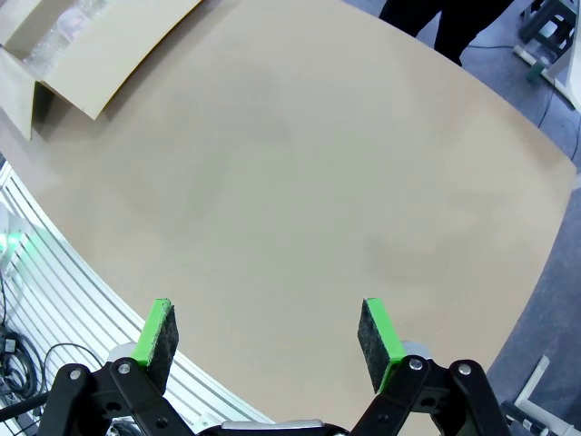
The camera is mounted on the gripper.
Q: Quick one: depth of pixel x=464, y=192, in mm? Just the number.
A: 415
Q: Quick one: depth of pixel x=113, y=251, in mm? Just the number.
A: 443
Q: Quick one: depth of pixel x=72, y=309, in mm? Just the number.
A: 579
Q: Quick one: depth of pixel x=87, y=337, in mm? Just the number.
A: 570
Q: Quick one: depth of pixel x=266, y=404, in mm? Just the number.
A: 396
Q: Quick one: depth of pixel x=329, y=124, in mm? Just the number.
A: 441
